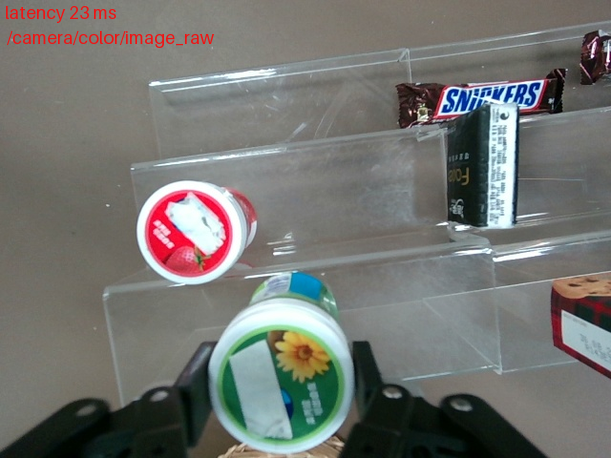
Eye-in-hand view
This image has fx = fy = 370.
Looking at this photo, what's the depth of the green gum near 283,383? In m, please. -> 0.129
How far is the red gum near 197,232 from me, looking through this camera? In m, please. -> 0.190
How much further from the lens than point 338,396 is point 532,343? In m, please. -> 0.096
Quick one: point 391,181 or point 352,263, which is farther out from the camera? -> point 391,181
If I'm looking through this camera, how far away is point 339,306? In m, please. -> 0.221
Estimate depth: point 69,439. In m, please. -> 0.089
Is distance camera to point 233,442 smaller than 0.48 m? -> yes
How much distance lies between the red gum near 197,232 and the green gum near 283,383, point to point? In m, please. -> 0.094
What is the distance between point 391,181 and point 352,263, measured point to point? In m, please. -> 0.094
